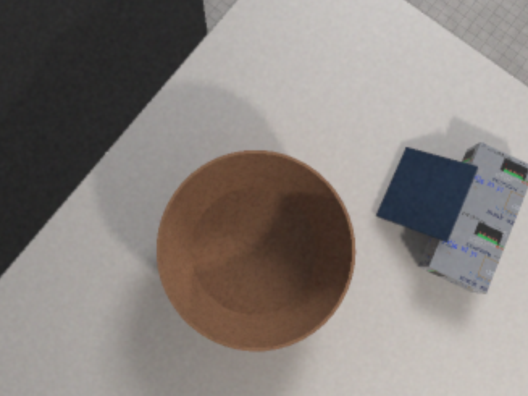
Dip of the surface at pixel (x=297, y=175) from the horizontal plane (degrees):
77 degrees
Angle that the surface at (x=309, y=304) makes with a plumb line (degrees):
18 degrees
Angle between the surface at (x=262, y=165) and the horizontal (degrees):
76 degrees
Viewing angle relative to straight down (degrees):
8 degrees
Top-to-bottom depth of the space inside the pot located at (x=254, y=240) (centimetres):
7.6 centimetres
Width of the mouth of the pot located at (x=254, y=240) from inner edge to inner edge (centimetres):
17.3 centimetres
